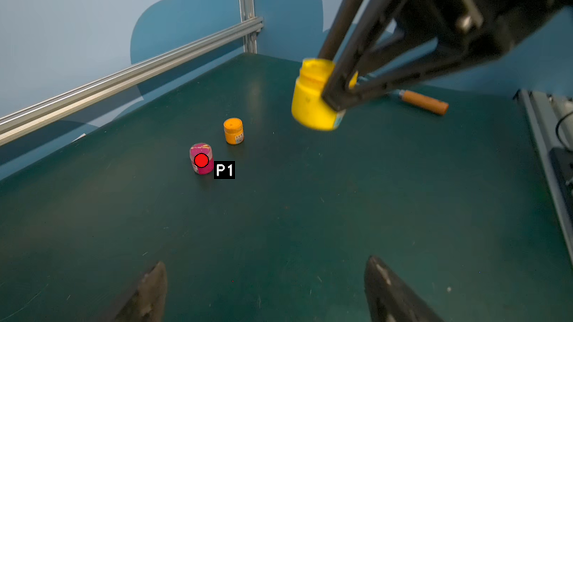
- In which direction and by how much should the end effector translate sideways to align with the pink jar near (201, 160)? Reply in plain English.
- I'd say 3.5 inches left.
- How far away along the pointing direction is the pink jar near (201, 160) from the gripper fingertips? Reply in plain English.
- 9.0 inches in the pointing direction.
